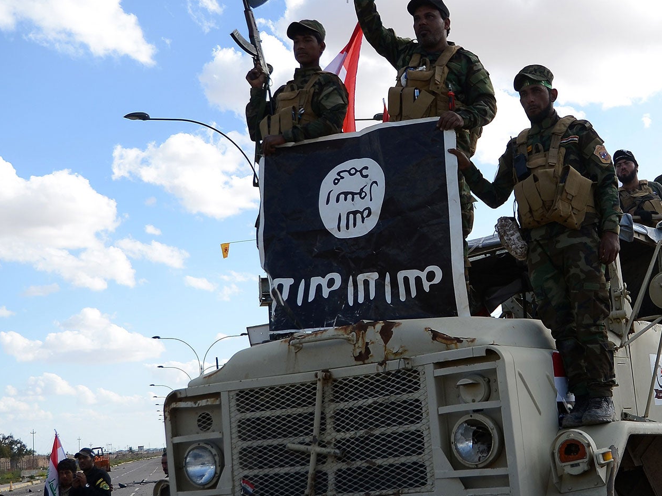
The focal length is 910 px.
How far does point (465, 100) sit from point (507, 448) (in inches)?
91.5

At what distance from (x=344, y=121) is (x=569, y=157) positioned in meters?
1.46

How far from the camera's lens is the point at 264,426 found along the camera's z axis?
4.01m

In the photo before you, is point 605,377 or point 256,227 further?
point 256,227

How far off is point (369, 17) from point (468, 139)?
1266 millimetres

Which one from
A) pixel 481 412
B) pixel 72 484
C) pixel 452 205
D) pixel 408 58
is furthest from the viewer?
pixel 72 484

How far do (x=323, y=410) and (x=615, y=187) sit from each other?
6.01 ft

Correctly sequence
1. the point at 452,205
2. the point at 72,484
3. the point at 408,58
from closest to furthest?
the point at 452,205
the point at 408,58
the point at 72,484

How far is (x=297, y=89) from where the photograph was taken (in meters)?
5.57

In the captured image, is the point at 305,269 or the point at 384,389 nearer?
the point at 384,389

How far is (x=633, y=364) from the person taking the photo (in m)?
4.69

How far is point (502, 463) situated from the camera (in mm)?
3422

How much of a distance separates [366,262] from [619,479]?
1.69m

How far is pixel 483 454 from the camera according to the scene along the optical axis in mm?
3461

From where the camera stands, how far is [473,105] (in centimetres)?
498

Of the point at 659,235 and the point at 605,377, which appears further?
the point at 659,235

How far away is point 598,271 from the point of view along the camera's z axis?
4196 mm

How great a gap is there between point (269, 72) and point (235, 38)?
1.29ft

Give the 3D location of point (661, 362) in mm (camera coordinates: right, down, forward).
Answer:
(1977, 685, 5276)

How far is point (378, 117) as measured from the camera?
19.2 ft

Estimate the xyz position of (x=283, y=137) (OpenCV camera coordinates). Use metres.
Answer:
(-0.26, -0.61, 5.01)

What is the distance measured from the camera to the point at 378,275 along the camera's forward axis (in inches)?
176

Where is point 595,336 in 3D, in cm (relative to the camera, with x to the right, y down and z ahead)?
(117, 39, 394)
